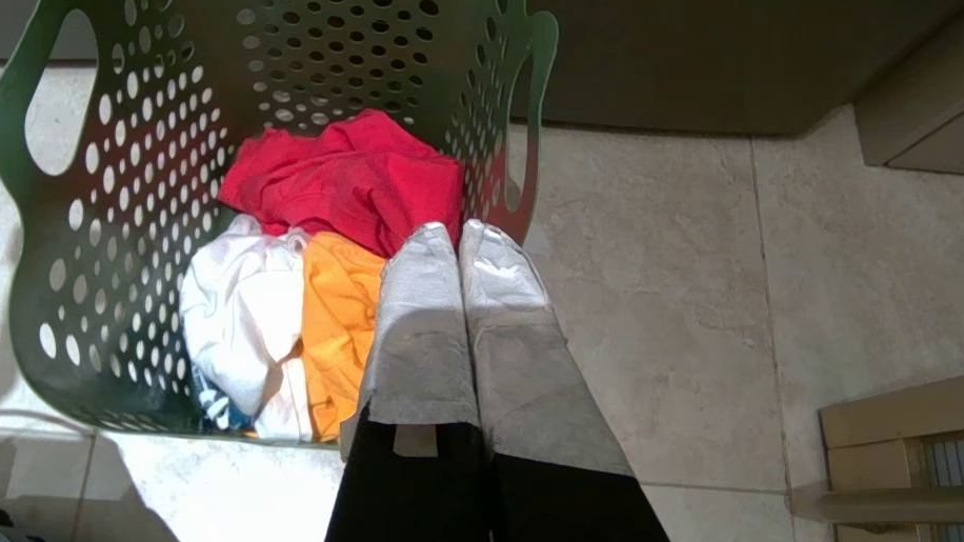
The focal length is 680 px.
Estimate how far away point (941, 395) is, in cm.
54.3
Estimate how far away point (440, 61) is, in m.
0.61
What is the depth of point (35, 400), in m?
0.64
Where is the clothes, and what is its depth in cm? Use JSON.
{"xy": [324, 248], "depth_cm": 55.1}
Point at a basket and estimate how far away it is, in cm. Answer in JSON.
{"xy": [145, 204], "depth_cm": 51.1}
